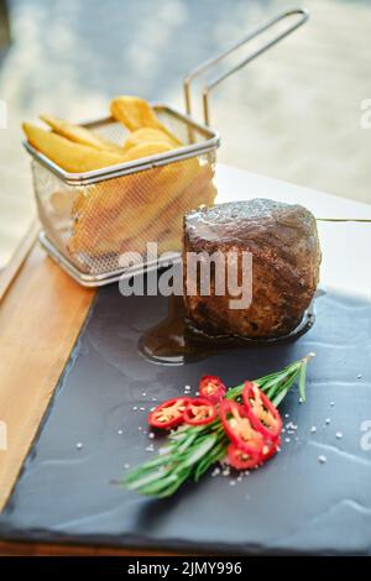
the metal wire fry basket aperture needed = 83 millimetres
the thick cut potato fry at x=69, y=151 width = 15 millimetres
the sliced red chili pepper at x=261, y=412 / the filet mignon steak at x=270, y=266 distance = 83 millimetres
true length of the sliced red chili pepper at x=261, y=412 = 28 millimetres
